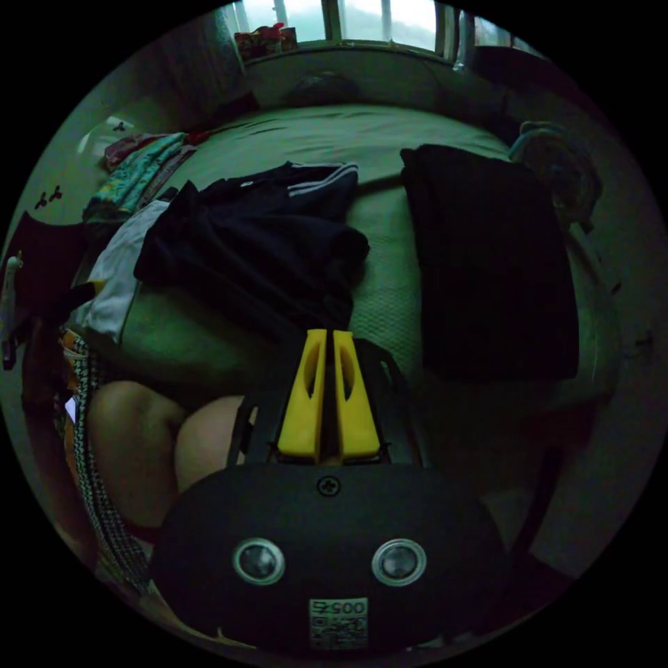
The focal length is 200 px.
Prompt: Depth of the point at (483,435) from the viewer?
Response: 18.5 cm.

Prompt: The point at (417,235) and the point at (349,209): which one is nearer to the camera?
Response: The point at (417,235).

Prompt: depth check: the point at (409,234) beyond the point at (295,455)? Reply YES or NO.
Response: YES.

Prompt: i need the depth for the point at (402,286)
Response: 24.5 cm.

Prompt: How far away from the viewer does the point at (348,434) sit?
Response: 6.4 cm.

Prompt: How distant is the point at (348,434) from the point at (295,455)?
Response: 2.0 cm.

